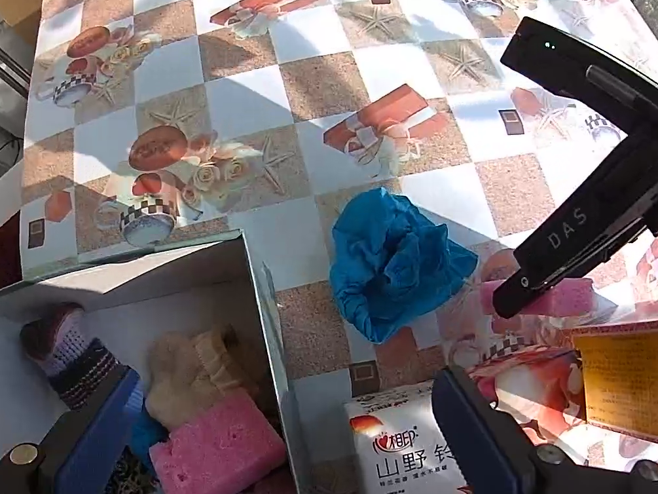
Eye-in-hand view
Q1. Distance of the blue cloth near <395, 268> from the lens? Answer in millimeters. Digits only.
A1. 237

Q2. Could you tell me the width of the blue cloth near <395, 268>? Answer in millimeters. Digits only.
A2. 83

